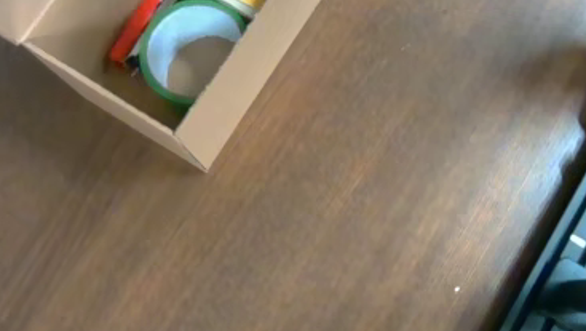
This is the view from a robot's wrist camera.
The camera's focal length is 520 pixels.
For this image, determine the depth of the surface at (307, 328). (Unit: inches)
approximately 16.2 in
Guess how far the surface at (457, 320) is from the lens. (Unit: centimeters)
approximately 40.6 cm
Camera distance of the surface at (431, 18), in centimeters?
approximately 46.9 cm
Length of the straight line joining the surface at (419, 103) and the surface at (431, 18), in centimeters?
approximately 8.2 cm
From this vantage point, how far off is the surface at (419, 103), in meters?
approximately 0.451 m
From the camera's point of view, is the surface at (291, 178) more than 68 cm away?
no
